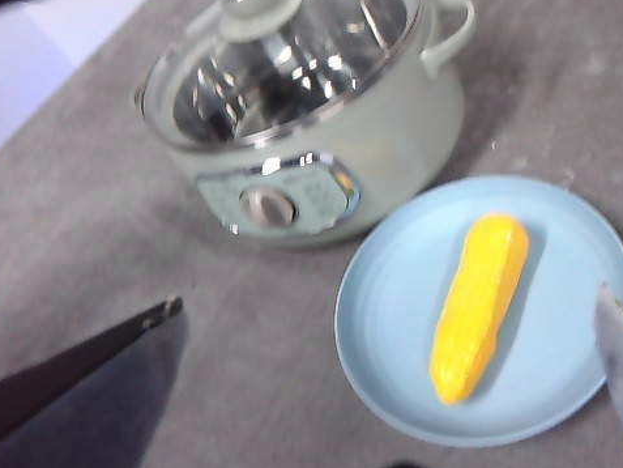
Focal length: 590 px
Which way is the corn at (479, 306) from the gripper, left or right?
right
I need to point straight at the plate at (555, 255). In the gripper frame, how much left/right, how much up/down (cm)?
11.3 cm to the right; 11.4 cm down
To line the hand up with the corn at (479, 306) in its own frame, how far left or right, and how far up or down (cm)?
5.3 cm to the right; 12.4 cm down
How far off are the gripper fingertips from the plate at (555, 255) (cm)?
30.2 cm
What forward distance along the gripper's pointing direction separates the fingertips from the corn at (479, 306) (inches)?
8.0 in
